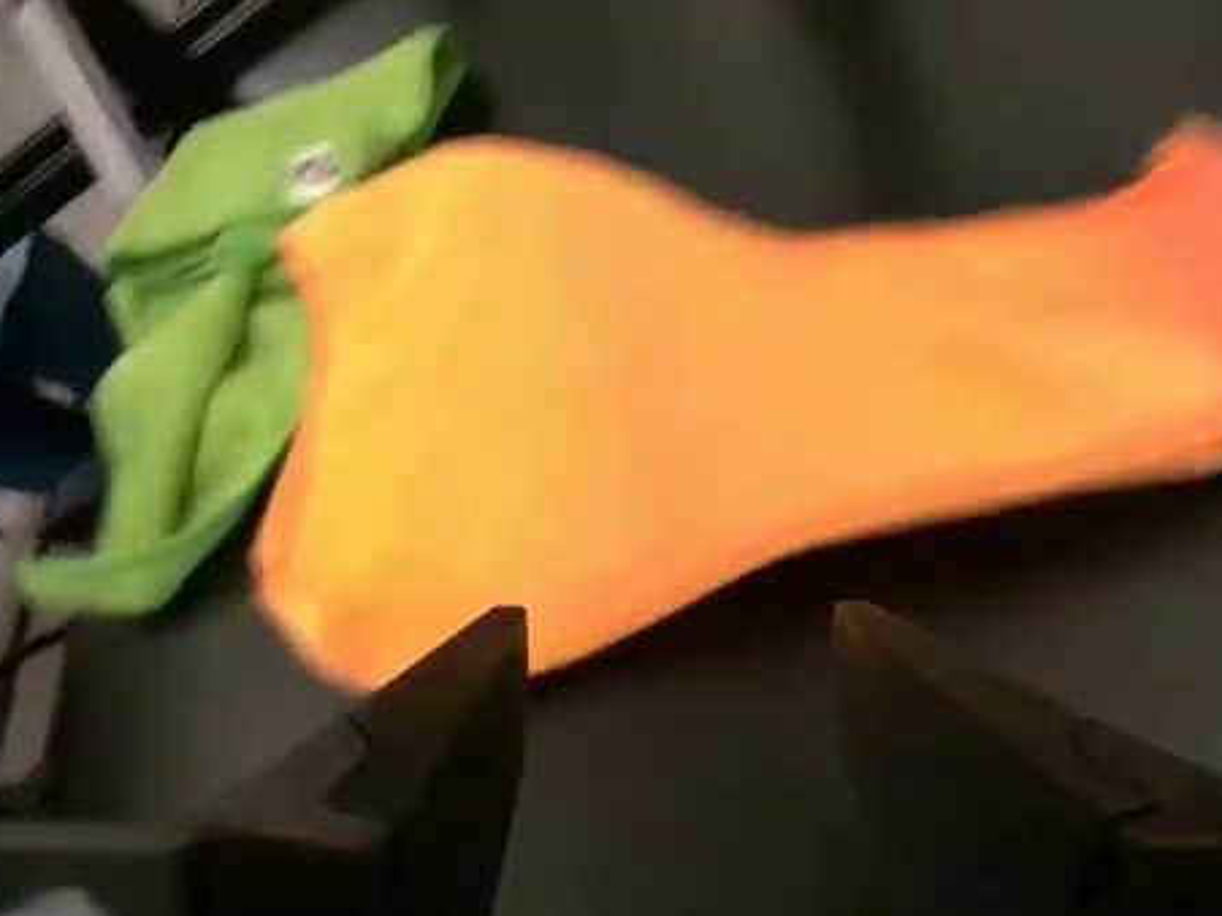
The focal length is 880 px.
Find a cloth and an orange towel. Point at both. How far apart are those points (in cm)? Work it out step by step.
Cloth: at (199, 388), depth ≈ 32.0 cm
Orange towel: at (651, 391), depth ≈ 20.9 cm
Offset across the image ≈ 15.8 cm
Depth offset = 32.0 − 20.9 = 11.1 cm
Straight-line distance = √(offset across the image² + depth offset²) = √(15.8² + 11.1²) = 19.3 cm
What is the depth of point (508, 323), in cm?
23.8
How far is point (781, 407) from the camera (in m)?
0.188
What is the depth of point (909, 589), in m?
0.181
